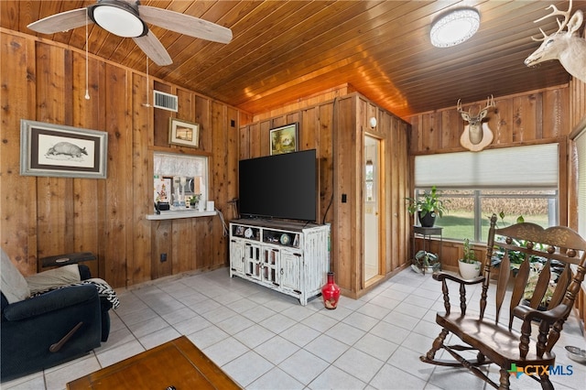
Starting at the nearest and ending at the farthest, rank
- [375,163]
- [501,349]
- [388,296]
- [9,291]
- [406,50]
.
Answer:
1. [501,349]
2. [9,291]
3. [406,50]
4. [388,296]
5. [375,163]

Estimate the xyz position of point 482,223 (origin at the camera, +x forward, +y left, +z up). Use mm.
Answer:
(4090, -3134, -478)

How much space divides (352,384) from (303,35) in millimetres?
3100

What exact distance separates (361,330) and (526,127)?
3.80 meters

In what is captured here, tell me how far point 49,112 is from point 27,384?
2.66 m

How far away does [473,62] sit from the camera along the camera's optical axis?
287 cm

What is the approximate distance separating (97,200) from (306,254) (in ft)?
8.88

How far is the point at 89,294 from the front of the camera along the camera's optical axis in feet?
6.58

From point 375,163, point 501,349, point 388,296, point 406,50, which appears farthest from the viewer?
point 375,163

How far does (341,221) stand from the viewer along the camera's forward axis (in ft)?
10.8

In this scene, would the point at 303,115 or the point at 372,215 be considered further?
the point at 372,215

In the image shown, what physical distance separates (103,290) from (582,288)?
459 cm

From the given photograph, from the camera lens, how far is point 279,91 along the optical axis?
155 inches

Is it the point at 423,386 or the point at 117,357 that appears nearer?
the point at 423,386

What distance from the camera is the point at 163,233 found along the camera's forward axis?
145 inches

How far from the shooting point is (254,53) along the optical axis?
289 centimetres

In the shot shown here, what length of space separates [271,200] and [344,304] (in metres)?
1.72

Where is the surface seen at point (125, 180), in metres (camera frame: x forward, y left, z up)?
(3.34, 2.26, 0.19)

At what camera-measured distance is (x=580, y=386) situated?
1739 millimetres

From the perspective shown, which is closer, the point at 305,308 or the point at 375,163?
the point at 305,308

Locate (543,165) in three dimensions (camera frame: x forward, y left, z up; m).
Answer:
(3.57, -3.63, 0.43)

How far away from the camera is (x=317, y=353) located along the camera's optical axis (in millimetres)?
2062

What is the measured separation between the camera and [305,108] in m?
3.63
